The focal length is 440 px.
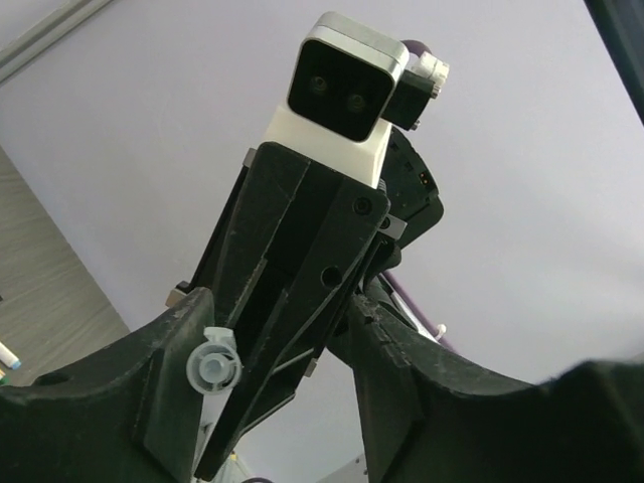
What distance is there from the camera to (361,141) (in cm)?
20.3

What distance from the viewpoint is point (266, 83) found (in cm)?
71.3

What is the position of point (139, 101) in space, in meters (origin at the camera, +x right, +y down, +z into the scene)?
(-0.307, -0.235, 0.706)

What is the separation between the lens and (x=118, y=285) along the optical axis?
751mm

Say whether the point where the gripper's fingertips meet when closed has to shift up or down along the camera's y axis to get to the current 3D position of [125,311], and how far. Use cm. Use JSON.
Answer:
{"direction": "down", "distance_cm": 10.7}

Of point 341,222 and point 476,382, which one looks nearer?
point 476,382

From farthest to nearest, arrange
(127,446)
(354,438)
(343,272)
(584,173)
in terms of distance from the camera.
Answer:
(354,438) > (584,173) > (343,272) > (127,446)

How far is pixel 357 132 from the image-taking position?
0.20 m

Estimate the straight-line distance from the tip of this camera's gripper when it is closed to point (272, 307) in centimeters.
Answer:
4.1

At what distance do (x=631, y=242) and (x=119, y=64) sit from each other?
0.92 m

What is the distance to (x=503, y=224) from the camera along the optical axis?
77.7cm

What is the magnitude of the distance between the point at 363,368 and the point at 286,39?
0.70 meters

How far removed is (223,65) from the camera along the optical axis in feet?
2.31

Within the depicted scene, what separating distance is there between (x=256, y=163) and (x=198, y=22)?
2.063ft

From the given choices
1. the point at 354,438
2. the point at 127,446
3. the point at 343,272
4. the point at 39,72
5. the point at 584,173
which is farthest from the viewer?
the point at 354,438

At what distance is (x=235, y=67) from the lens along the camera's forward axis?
0.71m

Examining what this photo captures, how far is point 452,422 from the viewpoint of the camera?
55mm

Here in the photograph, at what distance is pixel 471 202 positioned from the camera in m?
0.77

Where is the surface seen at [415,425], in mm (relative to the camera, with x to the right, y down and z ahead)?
(14, 29, 69)

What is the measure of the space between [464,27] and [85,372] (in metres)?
0.78

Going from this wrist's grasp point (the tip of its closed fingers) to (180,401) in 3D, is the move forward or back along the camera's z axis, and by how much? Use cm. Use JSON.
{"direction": "back", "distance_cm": 5.2}

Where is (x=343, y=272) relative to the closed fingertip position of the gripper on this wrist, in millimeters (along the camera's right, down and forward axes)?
(23, -7, 23)

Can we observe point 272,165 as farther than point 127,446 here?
Yes

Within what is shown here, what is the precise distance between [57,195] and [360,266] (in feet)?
2.34

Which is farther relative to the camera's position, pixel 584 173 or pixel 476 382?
pixel 584 173

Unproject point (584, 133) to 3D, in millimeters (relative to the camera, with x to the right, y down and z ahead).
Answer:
(432, -179, 753)

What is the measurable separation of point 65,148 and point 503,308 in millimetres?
820
